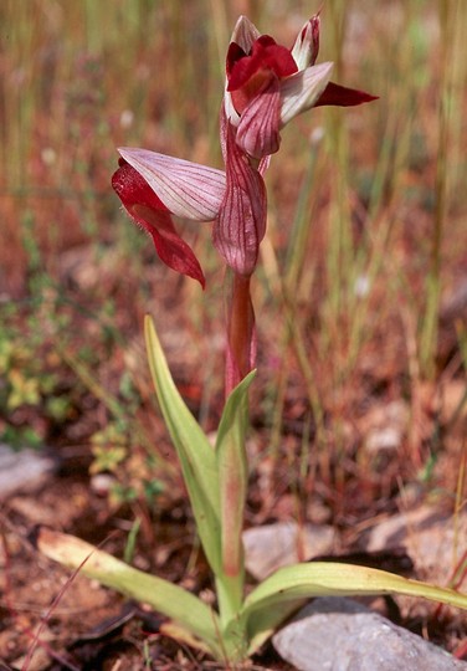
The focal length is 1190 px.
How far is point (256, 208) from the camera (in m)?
0.267
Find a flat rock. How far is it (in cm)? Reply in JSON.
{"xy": [285, 546], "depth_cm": 37.1}
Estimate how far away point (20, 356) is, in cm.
42.4
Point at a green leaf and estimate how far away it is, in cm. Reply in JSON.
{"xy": [189, 450], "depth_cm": 30.7}
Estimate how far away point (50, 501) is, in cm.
40.9
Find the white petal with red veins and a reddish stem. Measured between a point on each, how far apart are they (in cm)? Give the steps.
White petal with red veins: pixel (180, 183), depth ≈ 26.5 cm
Reddish stem: pixel (240, 332), depth ≈ 28.6 cm
Offset in the image plane ≈ 3.6 cm
Depth offset = 28.6 − 26.5 = 2.1 cm
Distance = √(offset in the image plane² + depth offset²) = √(3.6² + 2.1²) = 4.2 cm
